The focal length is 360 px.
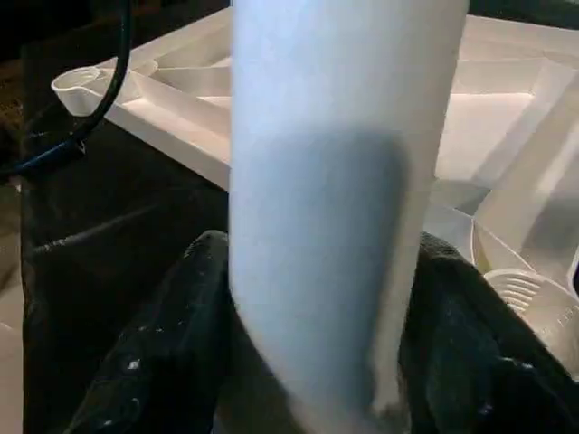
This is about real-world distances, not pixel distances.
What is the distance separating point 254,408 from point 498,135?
273 mm

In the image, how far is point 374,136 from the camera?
62 mm

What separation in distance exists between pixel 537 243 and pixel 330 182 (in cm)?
16.6

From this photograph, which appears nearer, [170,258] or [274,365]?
[274,365]

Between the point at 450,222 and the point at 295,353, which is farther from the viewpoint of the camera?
the point at 450,222

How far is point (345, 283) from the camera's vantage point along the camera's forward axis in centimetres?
7.1

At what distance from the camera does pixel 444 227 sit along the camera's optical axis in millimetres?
193

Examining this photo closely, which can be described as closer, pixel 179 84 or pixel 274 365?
pixel 274 365

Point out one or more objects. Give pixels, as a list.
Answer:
- round corner socket (534, 303)

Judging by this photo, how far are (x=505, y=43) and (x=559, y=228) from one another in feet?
0.90

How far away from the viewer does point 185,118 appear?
1.152 ft

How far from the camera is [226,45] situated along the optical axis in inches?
16.95

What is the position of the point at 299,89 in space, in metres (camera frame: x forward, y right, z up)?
(0.061, 0.002, 0.022)

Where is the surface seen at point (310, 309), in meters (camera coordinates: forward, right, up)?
(0.072, 0.005, -0.018)

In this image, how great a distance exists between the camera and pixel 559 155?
0.23 m

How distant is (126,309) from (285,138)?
175 millimetres

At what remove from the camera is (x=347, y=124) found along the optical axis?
61 millimetres

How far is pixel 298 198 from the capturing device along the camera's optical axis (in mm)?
66
